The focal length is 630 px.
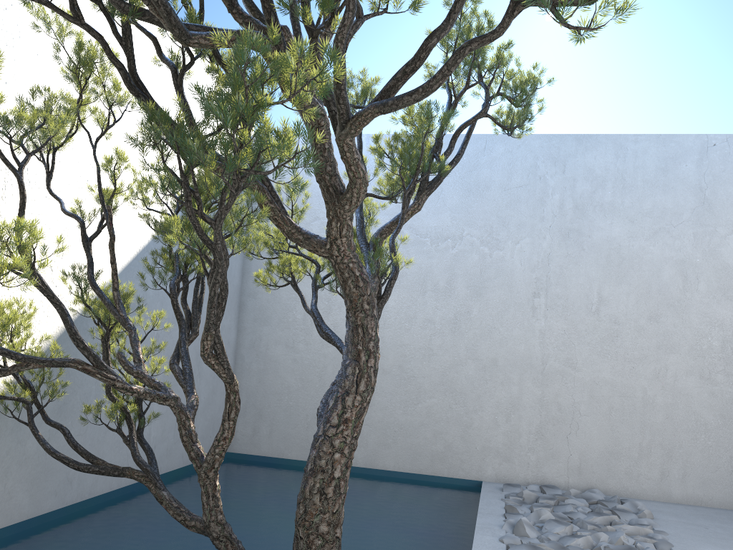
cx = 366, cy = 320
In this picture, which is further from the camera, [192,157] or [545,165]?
[545,165]

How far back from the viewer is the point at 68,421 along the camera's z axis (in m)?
3.37

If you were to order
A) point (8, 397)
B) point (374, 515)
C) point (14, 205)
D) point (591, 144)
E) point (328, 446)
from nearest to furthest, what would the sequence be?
point (328, 446)
point (8, 397)
point (14, 205)
point (374, 515)
point (591, 144)

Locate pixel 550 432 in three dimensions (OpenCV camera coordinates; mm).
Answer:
(1413, 858, 4855)

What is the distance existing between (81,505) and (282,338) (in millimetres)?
2206

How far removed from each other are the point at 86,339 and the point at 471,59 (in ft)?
8.05

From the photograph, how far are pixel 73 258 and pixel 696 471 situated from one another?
4.40m

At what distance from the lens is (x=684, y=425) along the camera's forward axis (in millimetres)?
4662

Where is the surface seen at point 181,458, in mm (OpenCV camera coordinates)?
(-1347, 1002, 4610)

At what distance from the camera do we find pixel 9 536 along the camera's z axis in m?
3.00

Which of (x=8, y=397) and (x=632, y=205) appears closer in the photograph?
(x=8, y=397)

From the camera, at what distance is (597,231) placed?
4871 millimetres

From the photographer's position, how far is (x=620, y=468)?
15.5 feet

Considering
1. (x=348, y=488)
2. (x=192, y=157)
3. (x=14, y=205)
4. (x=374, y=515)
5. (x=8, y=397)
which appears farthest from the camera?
(x=348, y=488)

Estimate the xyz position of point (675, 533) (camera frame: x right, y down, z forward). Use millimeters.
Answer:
(1836, 1265, 3764)

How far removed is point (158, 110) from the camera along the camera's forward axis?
1.79m

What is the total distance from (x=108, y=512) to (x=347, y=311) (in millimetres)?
2132

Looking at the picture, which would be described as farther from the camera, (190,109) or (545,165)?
(545,165)

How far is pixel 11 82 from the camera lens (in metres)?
2.85

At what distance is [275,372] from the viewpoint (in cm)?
535

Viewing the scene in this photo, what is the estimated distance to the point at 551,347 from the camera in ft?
16.0

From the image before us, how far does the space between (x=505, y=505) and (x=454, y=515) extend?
355 mm

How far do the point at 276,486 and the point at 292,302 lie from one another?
1.60 metres
